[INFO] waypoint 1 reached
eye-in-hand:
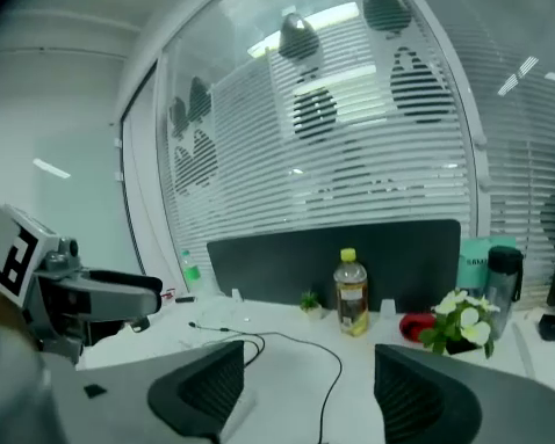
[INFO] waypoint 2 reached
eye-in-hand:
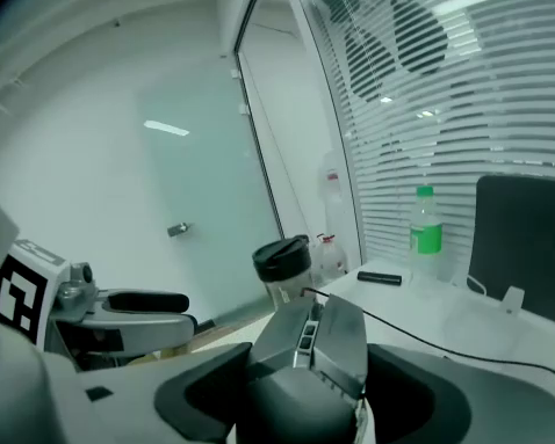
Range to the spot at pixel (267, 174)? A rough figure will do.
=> 1349 millimeters
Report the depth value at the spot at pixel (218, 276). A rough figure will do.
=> 1391 millimeters
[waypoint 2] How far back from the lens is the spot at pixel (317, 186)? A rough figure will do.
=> 1730 millimeters
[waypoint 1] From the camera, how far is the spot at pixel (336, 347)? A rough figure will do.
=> 296 millimeters
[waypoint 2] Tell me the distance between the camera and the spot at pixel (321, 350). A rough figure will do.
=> 75 millimeters
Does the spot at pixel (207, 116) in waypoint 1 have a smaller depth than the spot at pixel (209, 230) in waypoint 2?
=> Yes
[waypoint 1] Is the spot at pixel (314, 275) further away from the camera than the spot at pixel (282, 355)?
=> Yes
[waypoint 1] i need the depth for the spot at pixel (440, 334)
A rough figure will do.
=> 146 millimeters
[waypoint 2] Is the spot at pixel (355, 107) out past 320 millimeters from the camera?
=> Yes
